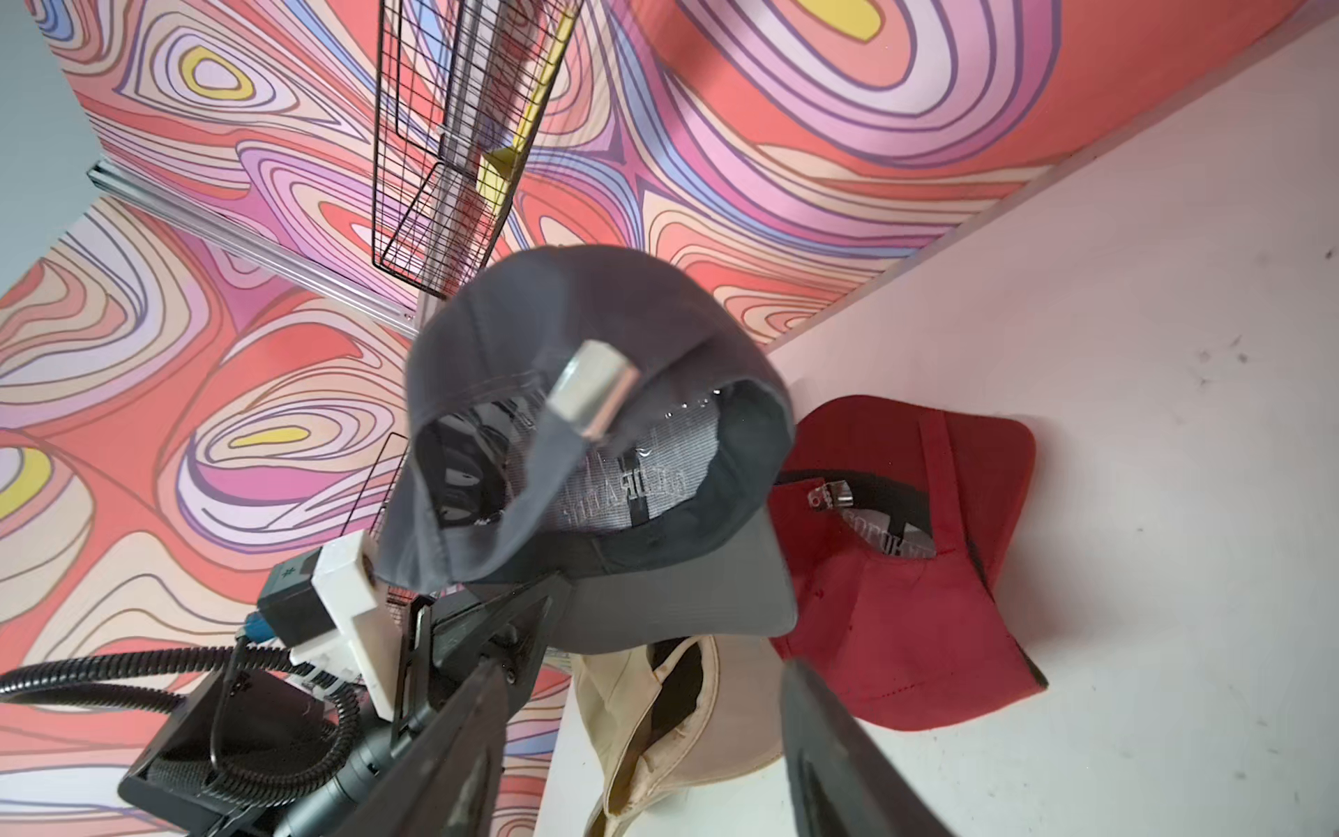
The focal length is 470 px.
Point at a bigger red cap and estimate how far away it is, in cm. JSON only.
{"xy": [904, 637], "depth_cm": 29.3}
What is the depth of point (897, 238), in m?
0.507
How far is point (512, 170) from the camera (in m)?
0.339
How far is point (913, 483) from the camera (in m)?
0.358
